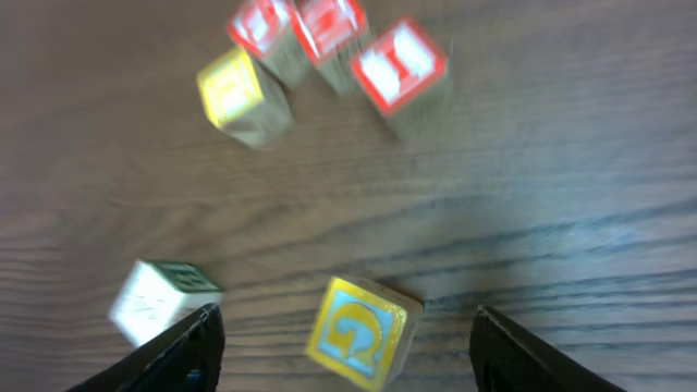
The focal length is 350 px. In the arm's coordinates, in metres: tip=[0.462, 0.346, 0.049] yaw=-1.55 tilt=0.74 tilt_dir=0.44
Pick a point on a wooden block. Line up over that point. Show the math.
Wooden block: at (364, 331)
Spot straight below the gripper: (372, 315)
Gap right in the image ≈ -0.002 m
Gap up in the image ≈ -0.005 m
Image right, in the arm's axes = (cos(yaw), sin(yaw)) = (cos(-1.55), sin(-1.55)) = (0.021, -1.000)
Image up, in the arm's axes = (-sin(yaw), cos(yaw)) = (1.000, 0.021)
Move = gap right · image right + gap up · image up = -0.002 · (0.021, -1.000) + (-0.005) · (1.000, 0.021) = (-0.005, 0.002) m
New position = tip + move = (0.462, 0.346) + (-0.005, 0.002) = (0.457, 0.348) m
Distance to move = √((-0.005)² + 0.002²) = 0.005 m
Lined up to begin with (within 0.02 m)? 0.005 < 0.02, so yes
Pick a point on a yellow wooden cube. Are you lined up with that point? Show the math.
Yellow wooden cube: at (243, 97)
Spot straight below the gripper: (372, 315)
Gap right in the image ≈ -0.061 m
Gap up in the image ≈ 0.093 m
Image right, in the arm's axes = (cos(yaw), sin(yaw)) = (cos(-1.55), sin(-1.55)) = (0.021, -1.000)
Image up, in the arm's axes = (-sin(yaw), cos(yaw)) = (1.000, 0.021)
Move = gap right · image right + gap up · image up = -0.061 · (0.021, -1.000) + 0.093 · (1.000, 0.021) = (0.092, 0.063) m
New position = tip + move = (0.462, 0.346) + (0.092, 0.063) = (0.554, 0.409) m
Distance to move = √(0.092² + 0.063²) = 0.112 m
Lined up (within 0.02 m)? 0.112 ≥ 0.02, so no
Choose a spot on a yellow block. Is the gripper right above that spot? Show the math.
Yellow block: at (229, 80)
Spot straight below the gripper: (372, 315)
Gap right in the image ≈ -0.070 m
Gap up in the image ≈ 0.103 m
Image right, in the arm's axes = (cos(yaw), sin(yaw)) = (cos(-1.55), sin(-1.55)) = (0.021, -1.000)
Image up, in the arm's axes = (-sin(yaw), cos(yaw)) = (1.000, 0.021)
Move = gap right · image right + gap up · image up = -0.070 · (0.021, -1.000) + 0.103 · (1.000, 0.021) = (0.102, 0.072) m
New position = tip + move = (0.462, 0.346) + (0.102, 0.072) = (0.564, 0.418) m
Distance to move = √(0.102² + 0.072²) = 0.125 m
Lined up (within 0.02 m)? 0.125 ≥ 0.02, so no
